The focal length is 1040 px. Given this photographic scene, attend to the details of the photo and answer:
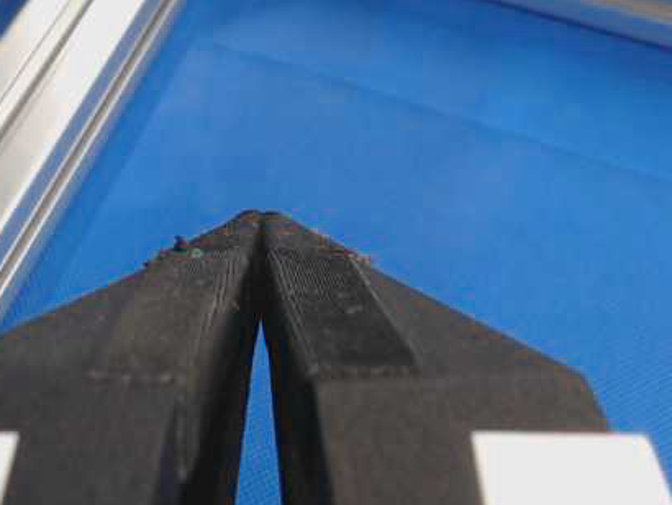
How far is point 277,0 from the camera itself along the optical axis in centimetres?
31.6

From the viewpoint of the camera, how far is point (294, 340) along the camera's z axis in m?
0.093

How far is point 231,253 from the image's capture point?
12.8cm

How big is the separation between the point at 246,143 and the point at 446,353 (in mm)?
202

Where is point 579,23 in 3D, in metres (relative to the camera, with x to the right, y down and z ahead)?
(0.075, -0.070, 0.324)

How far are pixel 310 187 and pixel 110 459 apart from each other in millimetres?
211

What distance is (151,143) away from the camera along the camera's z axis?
0.910 ft

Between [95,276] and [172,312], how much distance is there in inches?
6.30

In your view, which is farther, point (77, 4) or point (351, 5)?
point (351, 5)

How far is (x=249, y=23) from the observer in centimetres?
30.9

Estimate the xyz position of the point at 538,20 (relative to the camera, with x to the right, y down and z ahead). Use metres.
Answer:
(0.062, -0.072, 0.325)

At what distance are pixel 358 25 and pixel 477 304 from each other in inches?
3.96

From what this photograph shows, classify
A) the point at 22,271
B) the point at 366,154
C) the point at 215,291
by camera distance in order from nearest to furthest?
1. the point at 215,291
2. the point at 22,271
3. the point at 366,154

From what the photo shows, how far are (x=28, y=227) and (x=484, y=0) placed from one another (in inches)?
6.40

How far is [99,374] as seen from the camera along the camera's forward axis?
0.259 feet

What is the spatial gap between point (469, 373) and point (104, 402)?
1.08 inches

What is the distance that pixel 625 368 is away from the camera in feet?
0.840

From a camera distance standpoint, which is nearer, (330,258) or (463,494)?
(463,494)

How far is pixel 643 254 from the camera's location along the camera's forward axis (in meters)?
0.277

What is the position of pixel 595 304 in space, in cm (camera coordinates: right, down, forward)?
(6.4, 1.3, 26.6)

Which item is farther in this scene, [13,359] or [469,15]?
[469,15]

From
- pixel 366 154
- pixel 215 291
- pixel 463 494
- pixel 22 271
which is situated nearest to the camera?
pixel 463 494

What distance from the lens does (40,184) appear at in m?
0.238
